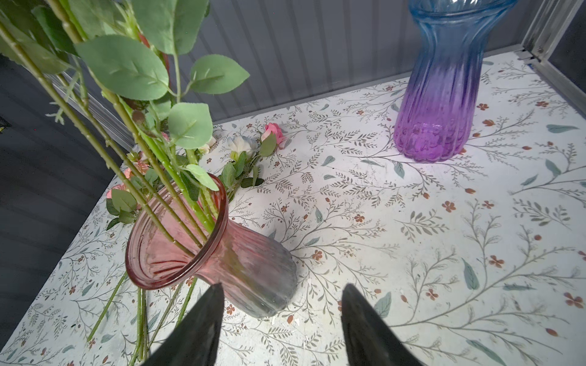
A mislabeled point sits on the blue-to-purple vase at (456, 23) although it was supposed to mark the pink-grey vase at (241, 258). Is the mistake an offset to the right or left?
right
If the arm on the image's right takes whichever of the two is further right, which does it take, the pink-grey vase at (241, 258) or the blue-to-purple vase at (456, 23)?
the blue-to-purple vase
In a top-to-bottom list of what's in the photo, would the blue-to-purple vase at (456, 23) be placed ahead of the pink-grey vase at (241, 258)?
yes
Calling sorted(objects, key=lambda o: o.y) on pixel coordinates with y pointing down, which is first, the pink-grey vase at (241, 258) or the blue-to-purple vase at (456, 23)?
the blue-to-purple vase
